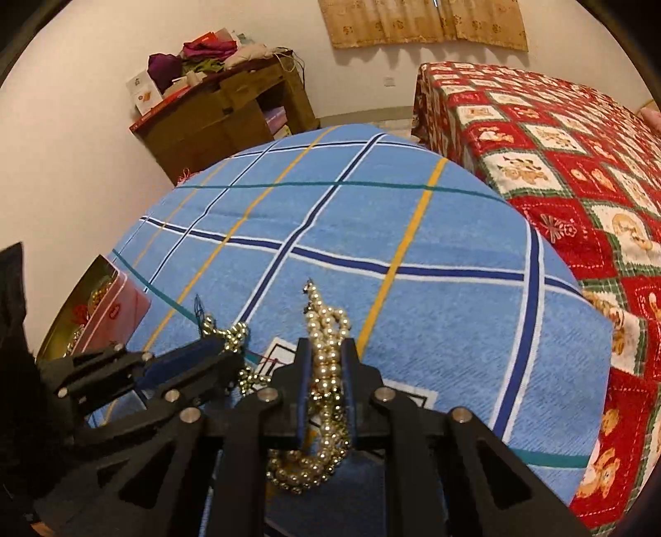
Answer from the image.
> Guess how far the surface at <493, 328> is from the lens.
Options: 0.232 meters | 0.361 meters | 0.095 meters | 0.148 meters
0.095 meters
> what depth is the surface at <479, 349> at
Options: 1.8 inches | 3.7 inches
3.7 inches
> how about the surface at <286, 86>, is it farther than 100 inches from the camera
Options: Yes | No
No
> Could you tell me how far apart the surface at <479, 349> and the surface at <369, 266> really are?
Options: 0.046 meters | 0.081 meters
0.081 meters
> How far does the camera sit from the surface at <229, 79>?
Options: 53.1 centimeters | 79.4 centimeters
79.4 centimeters
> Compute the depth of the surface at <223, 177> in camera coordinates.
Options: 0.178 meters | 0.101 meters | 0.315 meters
0.315 meters
